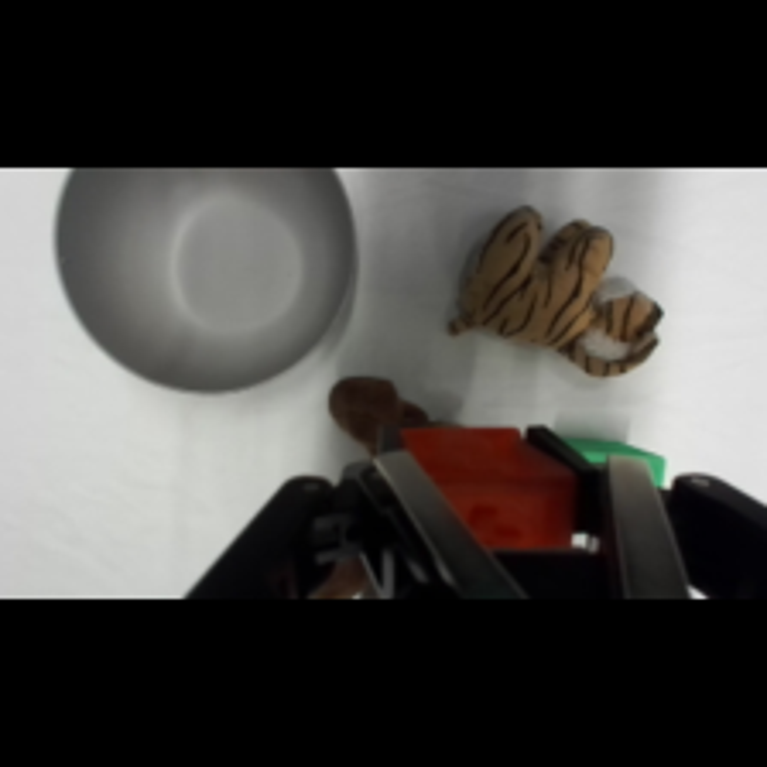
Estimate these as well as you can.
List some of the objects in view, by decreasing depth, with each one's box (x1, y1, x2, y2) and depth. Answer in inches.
1. metal bowl: [58, 168, 356, 394], 11.8 in
2. green block: [565, 438, 668, 486], 10.6 in
3. tiger plush toy: [452, 209, 664, 377], 9.9 in
4. brown plush toy: [312, 377, 428, 599], 9.7 in

